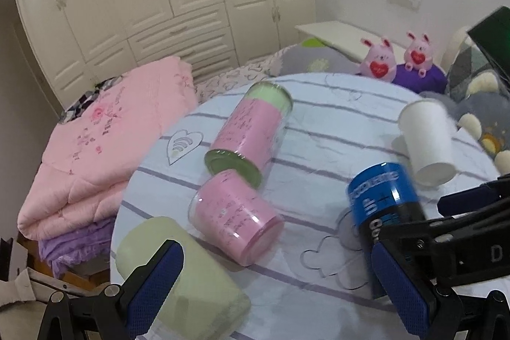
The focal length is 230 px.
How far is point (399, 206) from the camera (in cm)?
15.6
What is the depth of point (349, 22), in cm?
137.3
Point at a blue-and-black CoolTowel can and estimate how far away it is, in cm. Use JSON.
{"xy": [382, 195], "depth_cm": 16.6}
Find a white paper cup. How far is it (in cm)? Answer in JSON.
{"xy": [424, 122], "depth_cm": 21.6}
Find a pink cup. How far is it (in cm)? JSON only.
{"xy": [226, 210], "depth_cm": 18.1}
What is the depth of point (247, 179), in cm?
23.4
